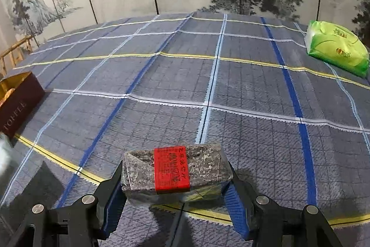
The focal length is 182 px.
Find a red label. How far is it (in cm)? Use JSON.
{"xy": [174, 170], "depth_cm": 9.3}
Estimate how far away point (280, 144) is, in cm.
14.3
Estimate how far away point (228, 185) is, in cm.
9.4
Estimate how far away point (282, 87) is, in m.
0.196
